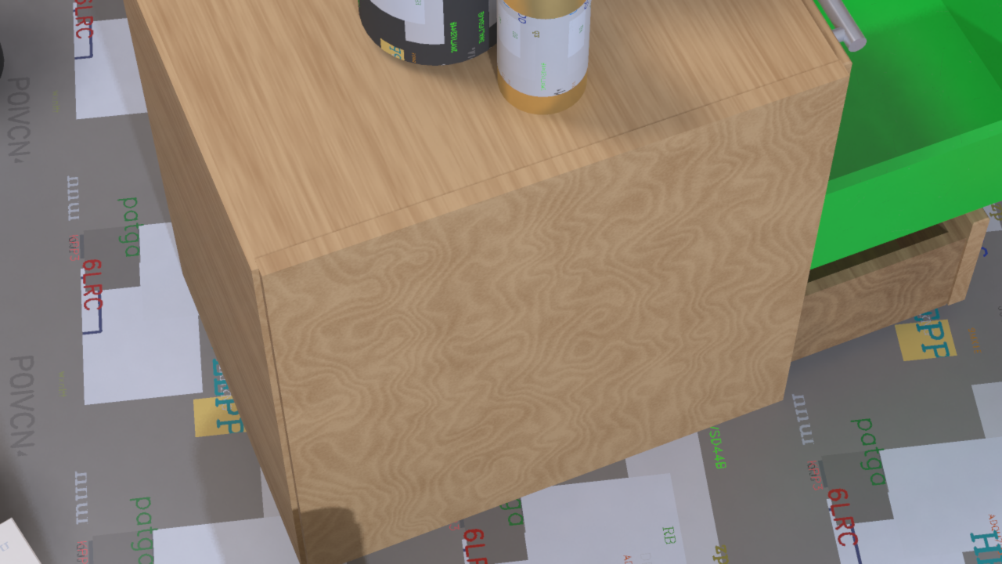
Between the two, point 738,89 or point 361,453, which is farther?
point 361,453

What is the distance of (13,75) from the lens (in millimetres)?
1583

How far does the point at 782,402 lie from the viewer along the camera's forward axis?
144.3 centimetres

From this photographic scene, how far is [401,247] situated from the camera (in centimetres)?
112.8

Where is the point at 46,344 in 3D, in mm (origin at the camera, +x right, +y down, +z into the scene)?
(-290, 40, 1467)

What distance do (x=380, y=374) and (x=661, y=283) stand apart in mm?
165

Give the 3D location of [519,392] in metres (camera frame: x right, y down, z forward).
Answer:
(0.010, 0.062, 1.297)

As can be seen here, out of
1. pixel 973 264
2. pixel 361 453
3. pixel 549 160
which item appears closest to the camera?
pixel 549 160

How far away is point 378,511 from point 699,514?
0.658 feet

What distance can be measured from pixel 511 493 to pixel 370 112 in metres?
0.333

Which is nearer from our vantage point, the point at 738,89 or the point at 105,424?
the point at 738,89

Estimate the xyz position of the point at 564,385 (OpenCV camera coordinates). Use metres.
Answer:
(0.036, 0.059, 1.313)

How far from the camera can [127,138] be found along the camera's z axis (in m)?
1.554

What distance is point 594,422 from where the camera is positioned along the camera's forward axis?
4.479 feet

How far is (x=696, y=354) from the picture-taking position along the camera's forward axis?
4.417 feet

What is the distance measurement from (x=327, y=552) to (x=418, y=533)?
6.0cm

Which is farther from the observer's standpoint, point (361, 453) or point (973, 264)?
point (973, 264)

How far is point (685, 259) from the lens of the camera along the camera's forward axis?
49.22 inches

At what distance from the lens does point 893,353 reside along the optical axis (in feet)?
4.798

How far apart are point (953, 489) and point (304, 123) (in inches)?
19.78

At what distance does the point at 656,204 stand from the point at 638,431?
245 millimetres

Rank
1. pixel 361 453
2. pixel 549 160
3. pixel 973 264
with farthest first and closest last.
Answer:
pixel 973 264 → pixel 361 453 → pixel 549 160

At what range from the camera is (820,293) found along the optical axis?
4.551ft
